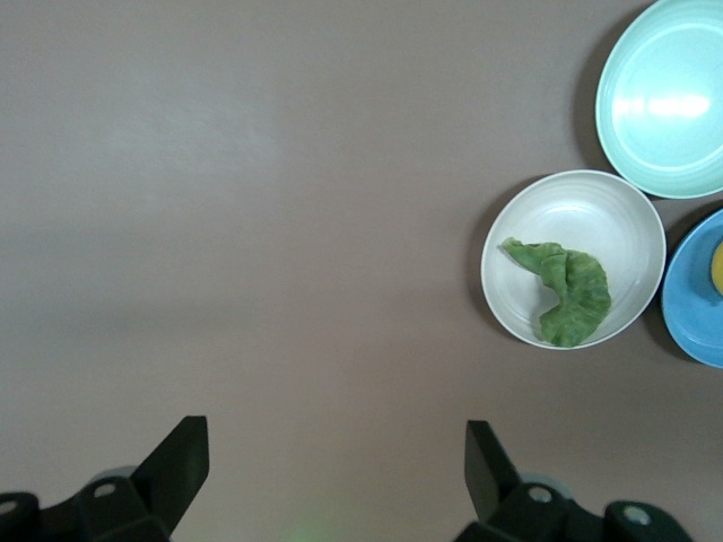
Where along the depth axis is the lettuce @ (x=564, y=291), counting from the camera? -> 47.2 cm
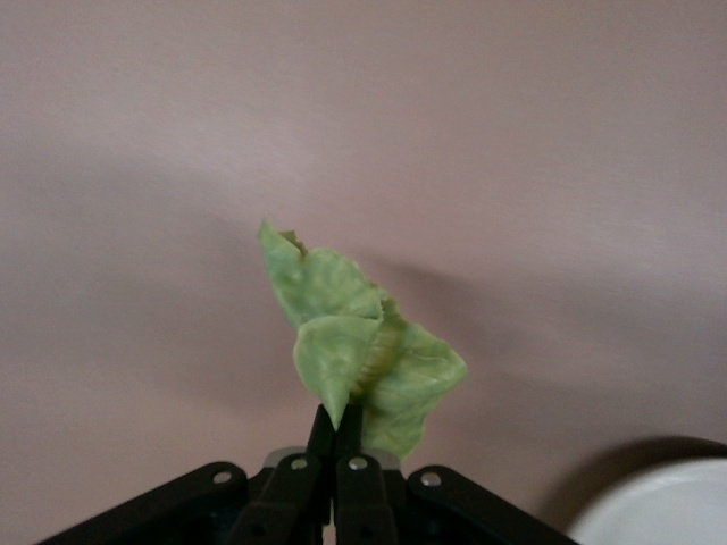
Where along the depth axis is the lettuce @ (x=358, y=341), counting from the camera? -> 14.7 cm
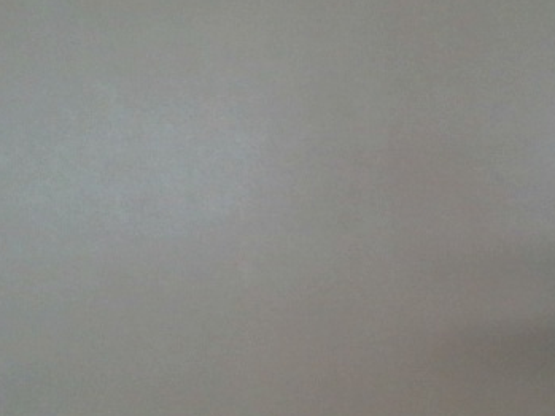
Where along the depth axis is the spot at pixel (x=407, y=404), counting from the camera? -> 60.1 cm
